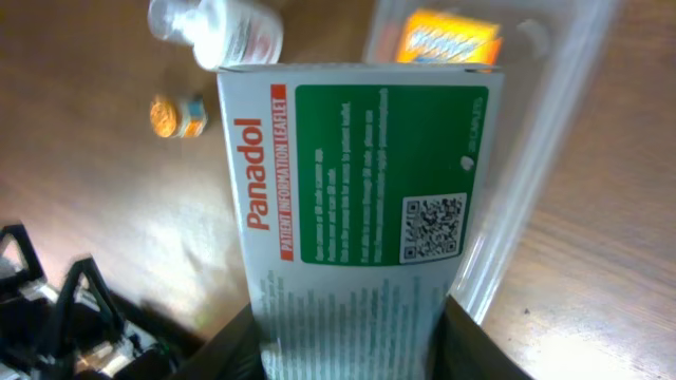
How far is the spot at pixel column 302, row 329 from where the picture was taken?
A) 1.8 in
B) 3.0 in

B

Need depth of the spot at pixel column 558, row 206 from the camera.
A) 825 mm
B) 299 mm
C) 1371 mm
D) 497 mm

B

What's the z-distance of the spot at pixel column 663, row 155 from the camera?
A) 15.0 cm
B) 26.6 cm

B

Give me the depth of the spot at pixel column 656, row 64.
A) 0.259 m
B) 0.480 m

A

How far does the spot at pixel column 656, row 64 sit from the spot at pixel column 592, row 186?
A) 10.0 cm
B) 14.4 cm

A

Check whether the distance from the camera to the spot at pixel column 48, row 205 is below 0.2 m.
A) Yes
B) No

B

